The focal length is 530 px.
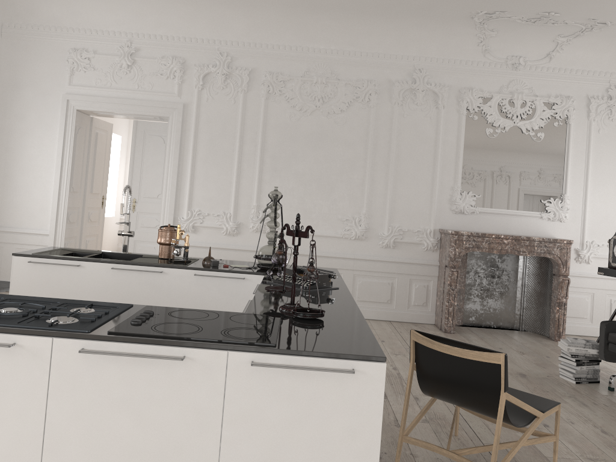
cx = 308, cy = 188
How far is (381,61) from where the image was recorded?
22.8 feet

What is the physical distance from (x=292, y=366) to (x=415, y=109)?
552cm

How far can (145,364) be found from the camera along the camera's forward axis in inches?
75.5

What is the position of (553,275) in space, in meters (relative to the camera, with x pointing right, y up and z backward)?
(3.06, -1.08, -6.62)

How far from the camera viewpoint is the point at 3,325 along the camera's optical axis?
1.95 metres

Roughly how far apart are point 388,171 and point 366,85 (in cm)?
116

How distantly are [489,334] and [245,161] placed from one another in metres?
3.76

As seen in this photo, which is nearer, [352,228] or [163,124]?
[352,228]

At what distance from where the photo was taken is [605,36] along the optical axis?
665 cm

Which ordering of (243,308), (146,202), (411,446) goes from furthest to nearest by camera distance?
(146,202) > (243,308) > (411,446)

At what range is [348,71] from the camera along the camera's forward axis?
6.97 m

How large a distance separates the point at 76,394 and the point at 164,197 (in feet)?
16.8

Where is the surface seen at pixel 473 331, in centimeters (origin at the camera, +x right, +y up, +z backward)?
(207, -179, -667)

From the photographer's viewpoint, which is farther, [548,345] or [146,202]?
[146,202]

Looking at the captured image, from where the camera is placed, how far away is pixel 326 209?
22.7 feet

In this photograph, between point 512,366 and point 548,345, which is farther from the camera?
point 548,345

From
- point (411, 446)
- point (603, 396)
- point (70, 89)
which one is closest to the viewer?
point (411, 446)

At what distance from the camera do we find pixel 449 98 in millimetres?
6978

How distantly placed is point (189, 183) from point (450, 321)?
3684 mm

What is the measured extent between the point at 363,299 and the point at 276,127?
2504mm

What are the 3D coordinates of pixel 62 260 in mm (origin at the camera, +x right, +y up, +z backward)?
(-1818, -536, -3943)

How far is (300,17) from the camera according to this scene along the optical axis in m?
6.73

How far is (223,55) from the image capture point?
692cm
